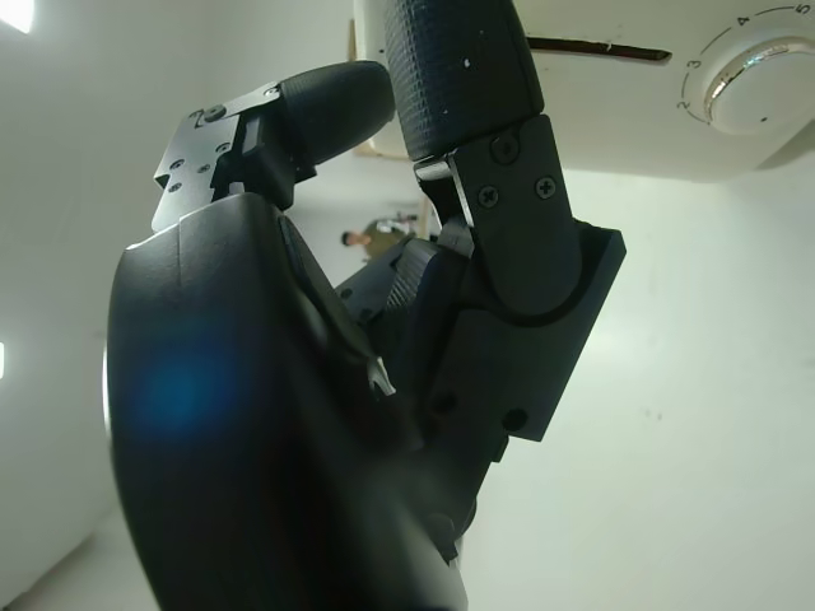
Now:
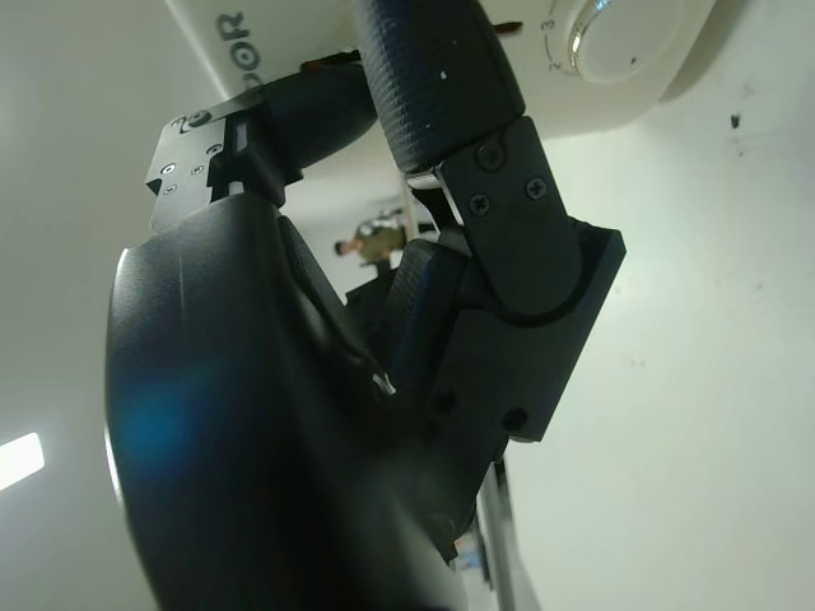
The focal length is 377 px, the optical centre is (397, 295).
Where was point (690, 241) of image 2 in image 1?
[750, 309]
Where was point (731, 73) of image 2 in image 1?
out of view
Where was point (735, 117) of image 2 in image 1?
out of view
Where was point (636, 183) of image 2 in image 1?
[704, 243]
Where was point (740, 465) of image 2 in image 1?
[743, 535]
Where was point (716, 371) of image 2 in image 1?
[743, 439]
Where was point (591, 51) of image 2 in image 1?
[731, 101]
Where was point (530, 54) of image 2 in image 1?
[663, 86]
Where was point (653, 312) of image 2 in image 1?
[688, 371]
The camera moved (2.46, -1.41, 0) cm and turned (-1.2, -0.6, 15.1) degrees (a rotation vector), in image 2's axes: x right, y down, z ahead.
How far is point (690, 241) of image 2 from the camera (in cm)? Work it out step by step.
Match in image 1: (750, 309)
Lens distortion: small
Without the rotation = (750, 309) rotated by (1.2, 0.6, -15.1) degrees = (748, 207)
Parallax in x = 748 - 690 = 58 px
Pixels from centre = 748 - 397 = 351 px
Depth = (focal length * move right - pixels from centre * move ahead) / parallax = (377 * 2.46 - 351 * 0) / 58 = (927.42 - 0) / 58 = 927.42 / 58 = 16.0 cm
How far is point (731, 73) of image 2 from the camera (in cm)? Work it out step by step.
Match in image 1: out of view, so can't triangulate
Depth by eye ≈ 12.1 cm
